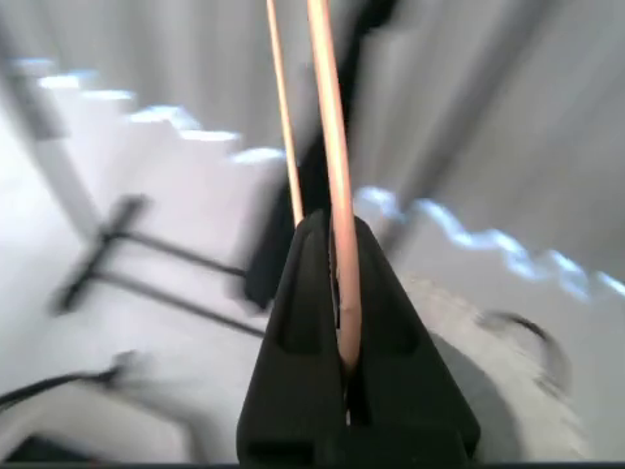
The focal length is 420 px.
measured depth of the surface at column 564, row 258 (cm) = 135.4
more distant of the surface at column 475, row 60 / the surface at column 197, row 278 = surface at column 197, row 278
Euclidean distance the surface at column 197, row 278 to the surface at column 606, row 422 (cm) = 120.6
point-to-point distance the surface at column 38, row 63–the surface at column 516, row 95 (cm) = 162.4
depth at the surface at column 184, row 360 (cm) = 106.9
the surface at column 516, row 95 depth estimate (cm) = 105.4
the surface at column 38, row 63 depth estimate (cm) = 150.7
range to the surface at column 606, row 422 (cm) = 117.6
